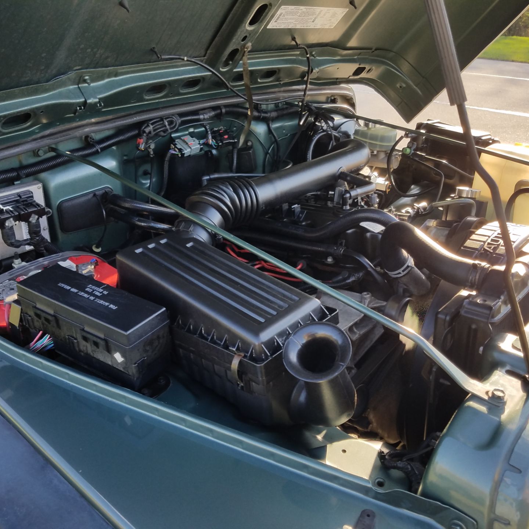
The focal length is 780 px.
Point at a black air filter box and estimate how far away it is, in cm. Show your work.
Position in the image: (223, 318)
Endpoints: (140, 244), (292, 386)
Size in the image = sqrt((292 - 140)**2 + (386 - 244)**2) = 208 px
Physical size ~ 28.9 cm
Distance = focal length * physical size / size in the image = 780 * 28.9 / 208 = 108.4 cm
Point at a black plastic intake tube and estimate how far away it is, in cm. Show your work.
Position in the image: (269, 189)
Endpoints: (176, 224), (368, 151)
Size in the image = sqrt((368 - 176)**2 + (224 - 151)**2) = 205 px
Physical size ~ 38.1 cm
Distance = focal length * physical size / size in the image = 780 * 38.1 / 205 = 145.0 cm
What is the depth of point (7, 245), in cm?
129.6
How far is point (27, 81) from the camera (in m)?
1.225
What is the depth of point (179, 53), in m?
1.393
